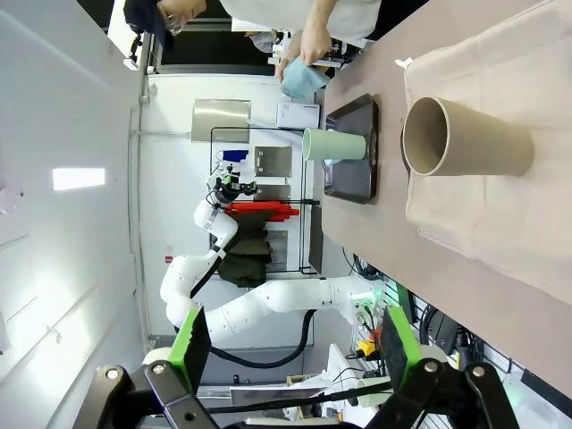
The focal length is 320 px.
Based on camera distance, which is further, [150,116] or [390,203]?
[150,116]

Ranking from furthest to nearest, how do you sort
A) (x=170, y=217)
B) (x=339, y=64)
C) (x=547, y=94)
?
(x=170, y=217)
(x=339, y=64)
(x=547, y=94)

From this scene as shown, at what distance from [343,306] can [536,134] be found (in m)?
0.888

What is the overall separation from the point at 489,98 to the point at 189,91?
14.468ft

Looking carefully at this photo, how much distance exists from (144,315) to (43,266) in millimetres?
2373

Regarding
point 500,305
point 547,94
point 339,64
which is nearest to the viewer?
point 547,94

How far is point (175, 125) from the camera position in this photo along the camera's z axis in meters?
4.139

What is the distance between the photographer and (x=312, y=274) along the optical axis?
467.0 cm

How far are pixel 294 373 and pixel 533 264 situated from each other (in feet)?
17.562

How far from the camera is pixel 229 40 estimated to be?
413.1 cm

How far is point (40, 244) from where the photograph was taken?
2167 mm

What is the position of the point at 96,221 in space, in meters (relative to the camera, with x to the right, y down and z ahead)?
(-2.148, -0.013, 3.158)

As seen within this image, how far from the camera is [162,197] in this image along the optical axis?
425.8cm

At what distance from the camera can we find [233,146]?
14.122ft

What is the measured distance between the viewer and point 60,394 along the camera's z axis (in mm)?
2136

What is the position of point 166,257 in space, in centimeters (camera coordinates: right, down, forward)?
(-178.5, 51.0, 442.1)

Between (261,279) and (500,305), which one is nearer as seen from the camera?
(500,305)

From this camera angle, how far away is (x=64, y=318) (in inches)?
95.76

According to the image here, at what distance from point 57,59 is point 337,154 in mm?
2845

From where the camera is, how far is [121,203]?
3.738 meters

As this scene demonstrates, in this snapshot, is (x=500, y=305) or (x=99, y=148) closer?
(x=500, y=305)

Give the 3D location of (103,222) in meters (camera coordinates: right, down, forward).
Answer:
(-2.145, 0.007, 3.287)

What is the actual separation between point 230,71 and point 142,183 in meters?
1.996
